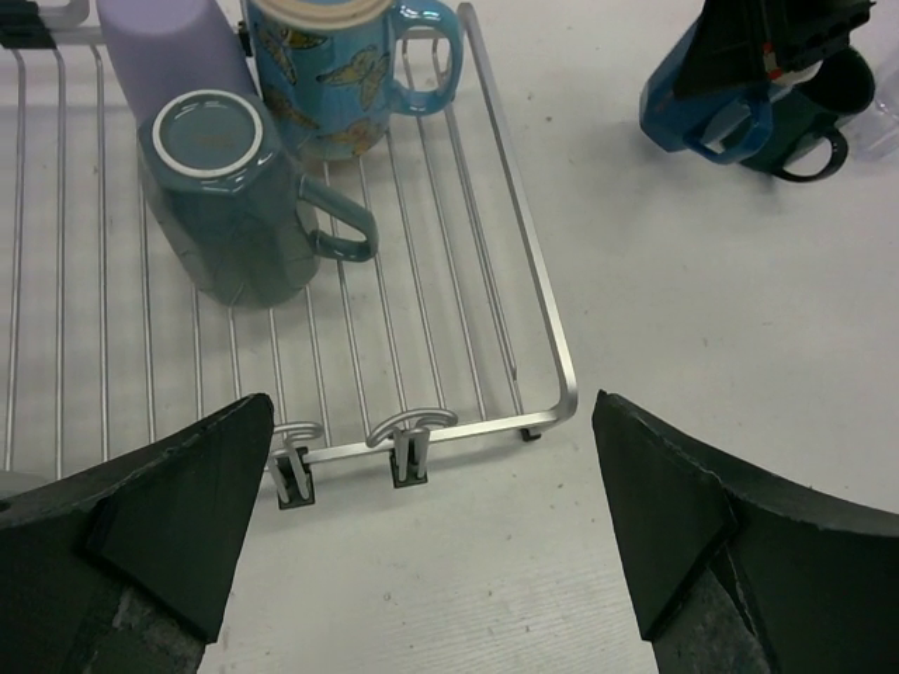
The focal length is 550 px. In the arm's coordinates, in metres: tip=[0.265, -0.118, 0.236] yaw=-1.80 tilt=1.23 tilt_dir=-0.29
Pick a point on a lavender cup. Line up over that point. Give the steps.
Lavender cup: pixel (173, 48)
Where the gripper would land: (385, 508)
Offset right in the image ≈ -0.122 m
Offset up in the image ≈ 0.202 m
Image right, in the arm's axes = (cos(yaw), sin(yaw)) = (cos(-1.80), sin(-1.80)) = (-0.227, -0.974)
Image up, in the arm's axes = (-sin(yaw), cos(yaw)) = (0.974, -0.227)
Move = offset right × image right + offset up × image up = -0.122 × (-0.227, -0.974) + 0.202 × (0.974, -0.227) = (0.224, 0.073) m
New position = tip + move = (0.265, -0.118) + (0.224, 0.073) = (0.489, -0.045) m
Length of the move = √(0.224² + 0.073²) = 0.236 m
Lined up before the move (within 0.02 m)? 0.236 ≥ 0.02, so no
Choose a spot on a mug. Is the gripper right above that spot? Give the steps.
Mug: pixel (229, 197)
Where the gripper would land: (385, 508)
Offset right in the image ≈ -0.081 m
Offset up in the image ≈ 0.116 m
Image right, in the arm's axes = (cos(yaw), sin(yaw)) = (cos(-1.80), sin(-1.80)) = (-0.227, -0.974)
Image up, in the arm's axes = (-sin(yaw), cos(yaw)) = (0.974, -0.227)
Move = offset right × image right + offset up × image up = -0.081 × (-0.227, -0.974) + 0.116 × (0.974, -0.227) = (0.131, 0.053) m
New position = tip + move = (0.265, -0.118) + (0.131, 0.053) = (0.396, -0.065) m
Length of the move = √(0.131² + 0.053²) = 0.141 m
Lined up (within 0.02 m)? 0.141 ≥ 0.02, so no
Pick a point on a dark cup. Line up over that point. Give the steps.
Dark cup: pixel (812, 113)
Where the gripper would land: (385, 508)
Offset right in the image ≈ 0.316 m
Offset up in the image ≈ 0.293 m
Image right, in the arm's axes = (cos(yaw), sin(yaw)) = (cos(-1.80), sin(-1.80)) = (-0.227, -0.974)
Image up, in the arm's axes = (-sin(yaw), cos(yaw)) = (0.974, -0.227)
Move = offset right × image right + offset up × image up = 0.316 × (-0.227, -0.974) + 0.293 × (0.974, -0.227) = (0.214, -0.374) m
New position = tip + move = (0.265, -0.118) + (0.214, -0.374) = (0.479, -0.492) m
Length of the move = √(0.214² + (-0.374)²) = 0.431 m
Lined up before the move (within 0.02 m)? 0.431 ≥ 0.02, so no
